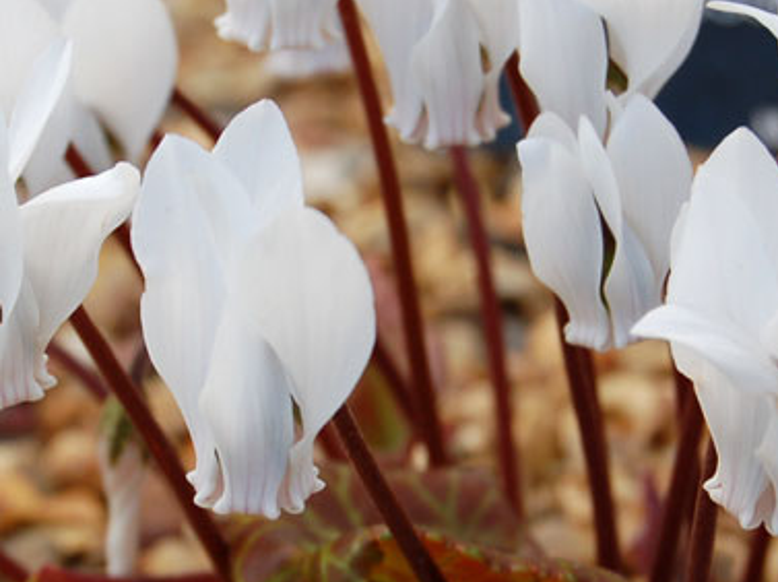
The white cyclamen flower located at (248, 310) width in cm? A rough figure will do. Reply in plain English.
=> That'd be about 1 cm.
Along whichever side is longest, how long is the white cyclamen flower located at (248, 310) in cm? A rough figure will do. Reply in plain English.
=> Best guess, 2 cm.
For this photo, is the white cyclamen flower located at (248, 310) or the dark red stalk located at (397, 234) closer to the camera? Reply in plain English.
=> Looks like the white cyclamen flower.
